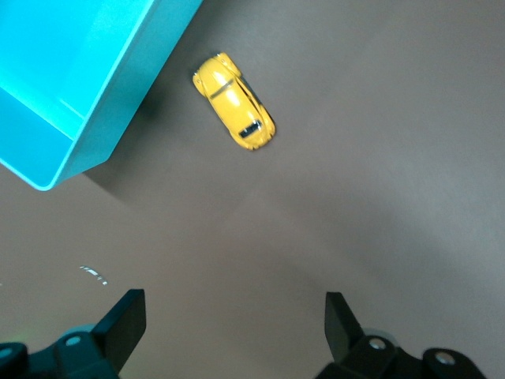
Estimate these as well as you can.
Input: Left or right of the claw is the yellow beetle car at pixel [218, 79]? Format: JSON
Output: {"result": "left"}
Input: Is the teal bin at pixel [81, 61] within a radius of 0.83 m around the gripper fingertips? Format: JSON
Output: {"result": true}
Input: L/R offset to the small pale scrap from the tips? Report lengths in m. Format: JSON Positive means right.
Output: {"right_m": -0.224}
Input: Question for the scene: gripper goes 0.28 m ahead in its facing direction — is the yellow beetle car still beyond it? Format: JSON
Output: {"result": false}
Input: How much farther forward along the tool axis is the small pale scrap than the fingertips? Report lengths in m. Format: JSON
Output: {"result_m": 0.254}
